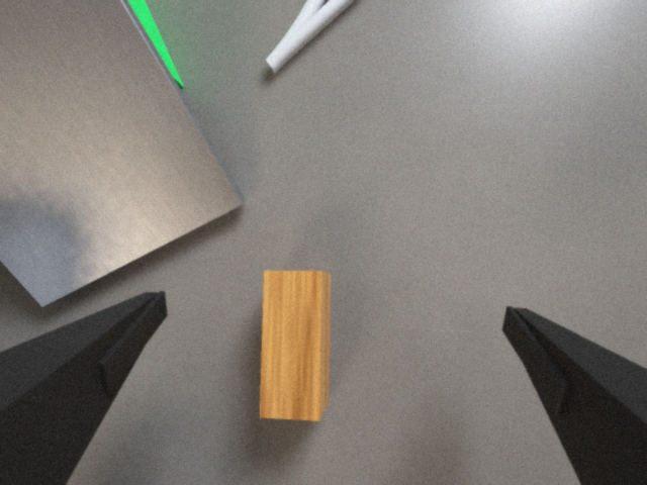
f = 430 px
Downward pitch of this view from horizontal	80 deg
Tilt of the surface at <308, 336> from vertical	90 deg
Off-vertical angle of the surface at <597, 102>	90 deg
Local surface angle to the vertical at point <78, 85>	58 deg
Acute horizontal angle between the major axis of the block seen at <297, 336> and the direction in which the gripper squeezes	88 deg
